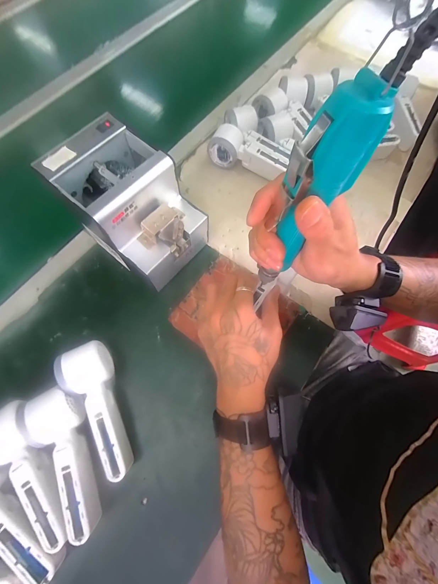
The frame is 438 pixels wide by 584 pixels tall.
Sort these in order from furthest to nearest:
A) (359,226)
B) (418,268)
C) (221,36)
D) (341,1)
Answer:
(221,36)
(341,1)
(359,226)
(418,268)

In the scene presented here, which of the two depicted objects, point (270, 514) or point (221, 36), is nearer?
point (270, 514)

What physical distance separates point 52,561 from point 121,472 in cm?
10.0

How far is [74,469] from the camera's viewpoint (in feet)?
0.928

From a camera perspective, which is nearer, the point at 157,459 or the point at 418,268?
the point at 418,268

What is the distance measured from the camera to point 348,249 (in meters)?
0.219

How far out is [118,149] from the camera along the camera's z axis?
33.5cm

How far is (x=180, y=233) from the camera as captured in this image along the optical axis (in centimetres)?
34.1

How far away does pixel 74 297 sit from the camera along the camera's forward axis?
0.387 meters

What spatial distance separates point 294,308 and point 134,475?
1.001 feet

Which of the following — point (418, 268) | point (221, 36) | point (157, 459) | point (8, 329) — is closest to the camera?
point (418, 268)

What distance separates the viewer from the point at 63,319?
0.378 m

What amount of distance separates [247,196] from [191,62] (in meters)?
1.414

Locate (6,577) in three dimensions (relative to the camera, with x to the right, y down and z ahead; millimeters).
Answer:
(-212, 285, 247)

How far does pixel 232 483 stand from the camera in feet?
0.825

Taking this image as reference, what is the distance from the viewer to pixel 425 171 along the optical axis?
47.0cm

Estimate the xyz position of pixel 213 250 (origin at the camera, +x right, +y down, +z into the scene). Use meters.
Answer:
(-0.009, -0.071, 0.421)

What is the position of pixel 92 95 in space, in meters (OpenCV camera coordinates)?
(-0.726, -1.128, 1.423)

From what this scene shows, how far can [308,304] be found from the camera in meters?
0.391

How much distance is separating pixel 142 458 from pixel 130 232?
0.300m

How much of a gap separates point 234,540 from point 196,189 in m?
0.493

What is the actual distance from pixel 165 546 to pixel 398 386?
386 mm

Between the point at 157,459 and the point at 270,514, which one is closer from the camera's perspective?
the point at 270,514
